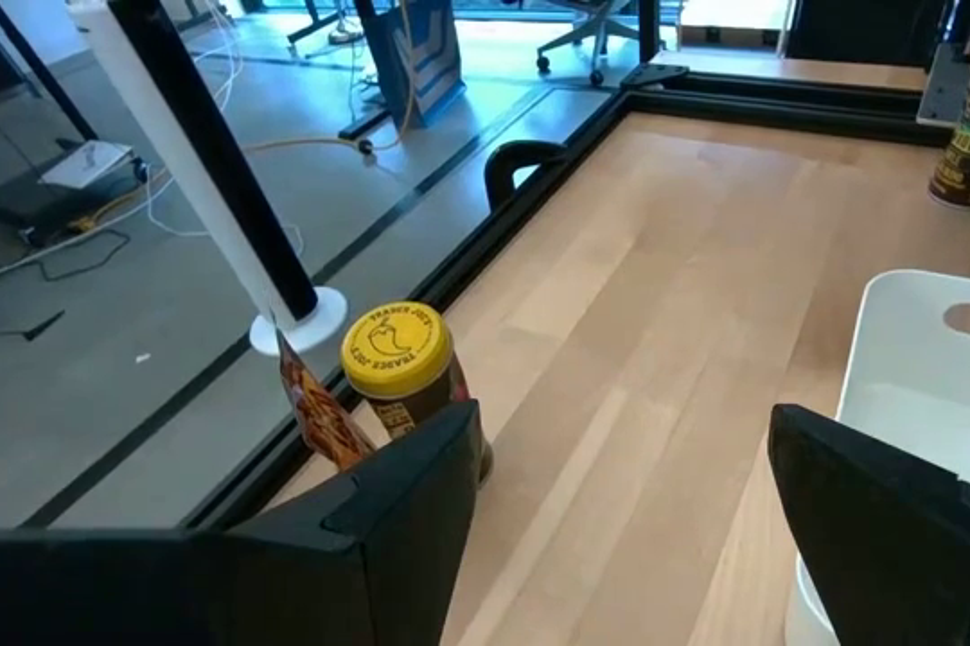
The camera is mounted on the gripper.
[INFO] gripper approach distance the yellow-lidded jar at pixel (399, 357): 5.4 inches
[INFO] the yellow-lidded jar at pixel (399, 357) side relative to gripper (left/right): left
